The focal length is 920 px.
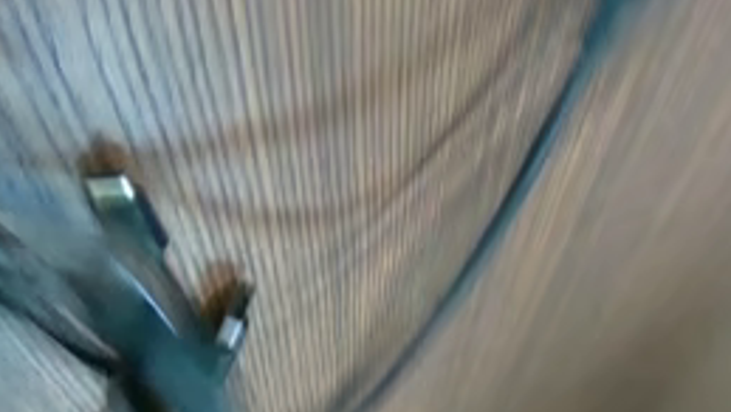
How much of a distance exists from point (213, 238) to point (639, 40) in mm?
126

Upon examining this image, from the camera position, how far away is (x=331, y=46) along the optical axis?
0.172 m

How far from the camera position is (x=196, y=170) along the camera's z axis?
175 mm

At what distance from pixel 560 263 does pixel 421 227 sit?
4.54 inches

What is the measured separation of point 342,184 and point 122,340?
0.203ft

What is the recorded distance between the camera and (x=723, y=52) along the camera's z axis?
0.291 meters

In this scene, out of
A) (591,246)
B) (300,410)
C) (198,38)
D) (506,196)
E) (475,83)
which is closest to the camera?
(198,38)

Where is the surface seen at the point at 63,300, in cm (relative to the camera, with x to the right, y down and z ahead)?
(-6.1, 1.9, 17.8)

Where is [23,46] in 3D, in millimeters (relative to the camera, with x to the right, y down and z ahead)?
(-49, -23, 128)

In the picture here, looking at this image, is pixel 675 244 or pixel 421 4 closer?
pixel 421 4

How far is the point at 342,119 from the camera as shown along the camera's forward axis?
19.3 centimetres

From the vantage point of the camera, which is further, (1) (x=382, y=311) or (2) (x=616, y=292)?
(2) (x=616, y=292)

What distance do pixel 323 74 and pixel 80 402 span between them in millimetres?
101

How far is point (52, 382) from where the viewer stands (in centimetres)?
19.9

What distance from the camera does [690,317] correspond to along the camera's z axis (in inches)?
24.19

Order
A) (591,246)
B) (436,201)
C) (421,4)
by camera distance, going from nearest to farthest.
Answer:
1. (421,4)
2. (436,201)
3. (591,246)

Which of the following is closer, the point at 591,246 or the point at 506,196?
the point at 506,196

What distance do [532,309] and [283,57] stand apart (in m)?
0.240

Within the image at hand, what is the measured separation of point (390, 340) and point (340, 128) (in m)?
0.130

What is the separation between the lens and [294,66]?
6.69 inches

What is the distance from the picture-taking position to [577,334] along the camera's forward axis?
46.5cm

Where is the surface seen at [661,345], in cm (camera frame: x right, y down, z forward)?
(19.5, 9.4, 63.1)

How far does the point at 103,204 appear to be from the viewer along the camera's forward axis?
0.164m
